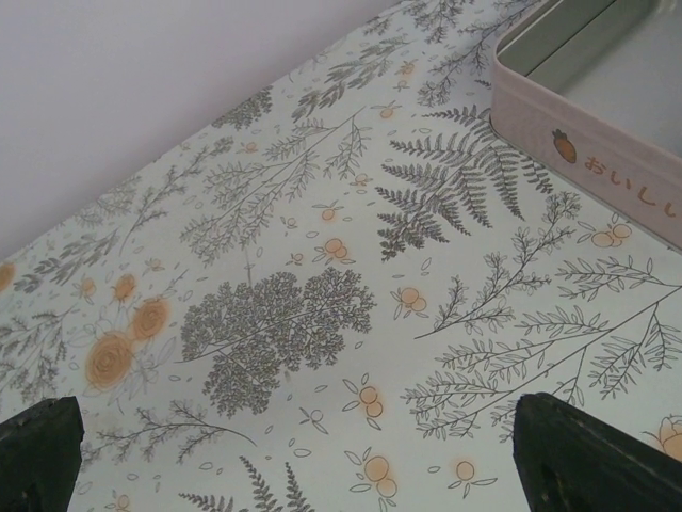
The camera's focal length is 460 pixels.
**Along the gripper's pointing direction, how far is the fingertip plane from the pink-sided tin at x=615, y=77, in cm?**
24.2 cm

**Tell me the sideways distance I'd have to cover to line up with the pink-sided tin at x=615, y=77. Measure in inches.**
8.1 in right

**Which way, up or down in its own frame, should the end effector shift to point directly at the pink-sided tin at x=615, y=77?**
up

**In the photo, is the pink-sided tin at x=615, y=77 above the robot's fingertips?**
yes

